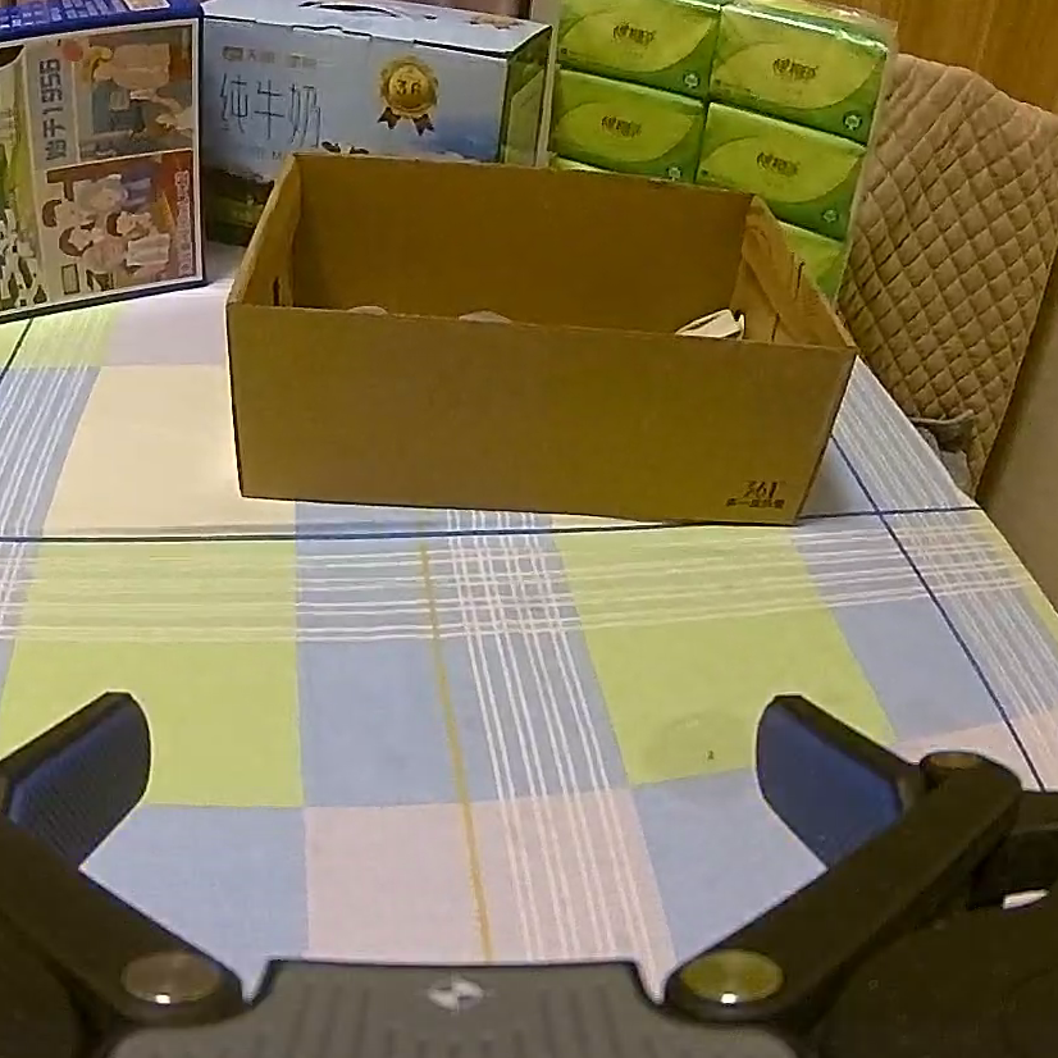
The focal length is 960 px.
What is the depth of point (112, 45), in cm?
56.6
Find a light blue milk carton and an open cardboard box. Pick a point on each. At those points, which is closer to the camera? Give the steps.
Light blue milk carton: pixel (370, 83), depth ≈ 64.7 cm
Open cardboard box: pixel (543, 416), depth ≈ 49.9 cm
Depths: 49.9 < 64.7
Answer: open cardboard box
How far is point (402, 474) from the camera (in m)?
0.526
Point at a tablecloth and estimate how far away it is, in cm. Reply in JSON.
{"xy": [428, 660], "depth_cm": 45.9}
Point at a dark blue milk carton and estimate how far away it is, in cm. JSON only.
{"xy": [18, 173], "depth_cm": 59.1}
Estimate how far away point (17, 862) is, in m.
0.072
